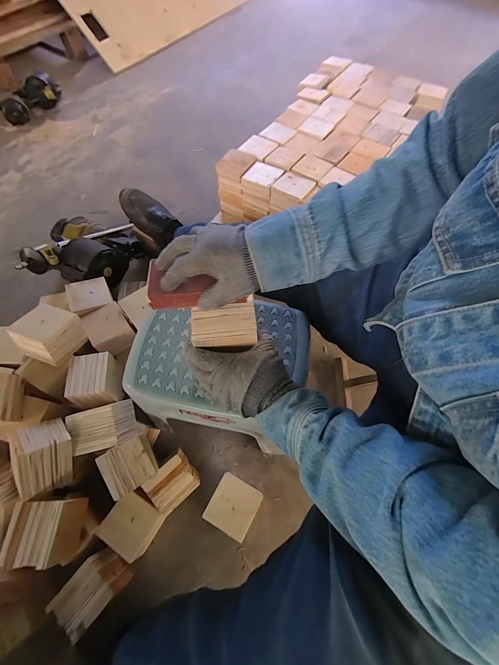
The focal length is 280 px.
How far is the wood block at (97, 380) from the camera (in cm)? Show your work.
Edge pixels: (64, 393), (124, 393)
Actual size: about 13.5 cm
Size in the image = 124 - 64 = 60 px
Distance = focal length * actual size / size in the image = 280 * 13.5 / 60 = 63.0 cm
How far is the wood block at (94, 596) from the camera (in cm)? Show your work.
Edge pixels: (119, 556), (58, 625)
Actual size: about 18.7 cm
Size in the image = sqrt((119 - 58)^2 + (625 - 556)^2) = 92 px
Distance = focal length * actual size / size in the image = 280 * 18.7 / 92 = 56.9 cm
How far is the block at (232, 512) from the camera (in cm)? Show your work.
Edge pixels: (246, 483), (220, 531)
Actual size: about 12.0 cm
Size in the image = sqrt((246 - 220)^2 + (531 - 483)^2) = 55 px
Distance = focal length * actual size / size in the image = 280 * 12.0 / 55 = 61.1 cm
